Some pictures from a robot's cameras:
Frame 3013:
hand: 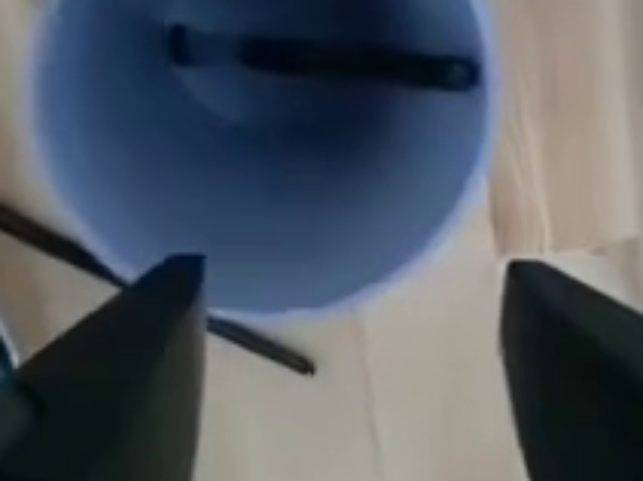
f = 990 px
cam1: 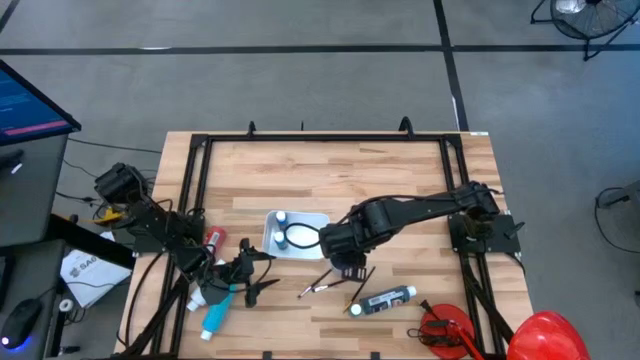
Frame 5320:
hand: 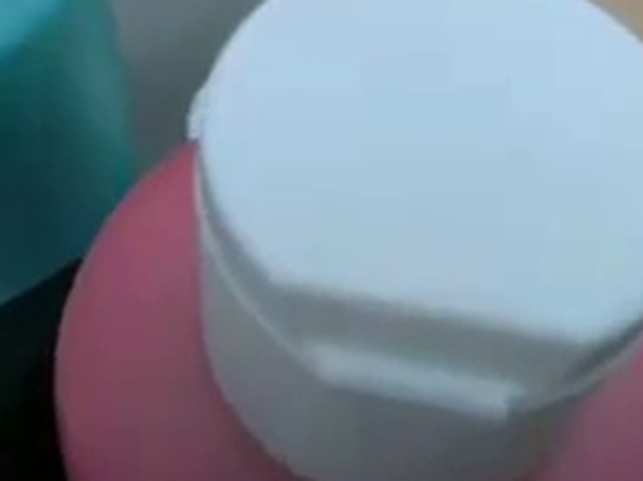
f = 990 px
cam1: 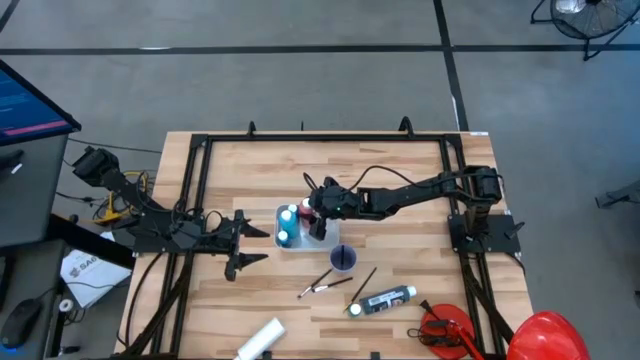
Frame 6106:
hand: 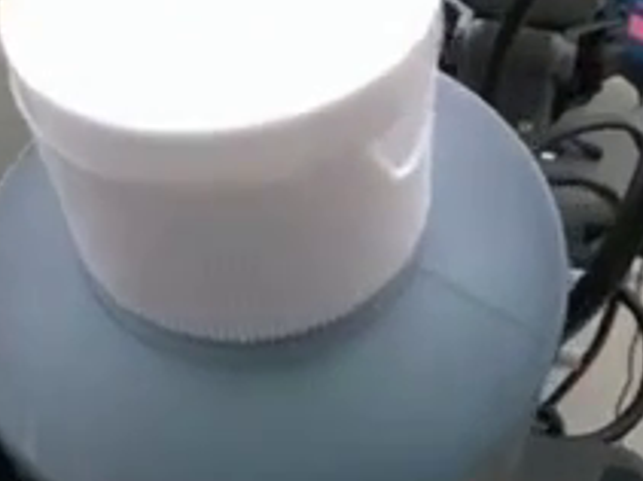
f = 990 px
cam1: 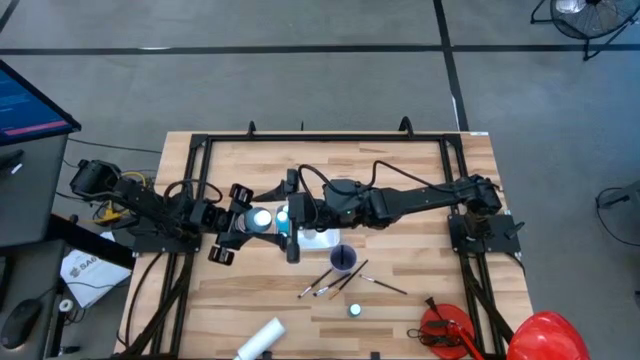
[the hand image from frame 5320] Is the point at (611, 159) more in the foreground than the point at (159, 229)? yes
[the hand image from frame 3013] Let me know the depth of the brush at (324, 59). 26.0 centimetres
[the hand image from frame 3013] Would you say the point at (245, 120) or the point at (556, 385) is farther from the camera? the point at (245, 120)
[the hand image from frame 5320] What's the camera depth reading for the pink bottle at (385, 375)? 5.9 centimetres
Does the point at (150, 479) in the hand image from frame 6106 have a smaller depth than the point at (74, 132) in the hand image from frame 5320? yes
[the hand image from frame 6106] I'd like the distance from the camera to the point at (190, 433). 7.2 centimetres
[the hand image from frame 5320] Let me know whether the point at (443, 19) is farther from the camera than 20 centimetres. no
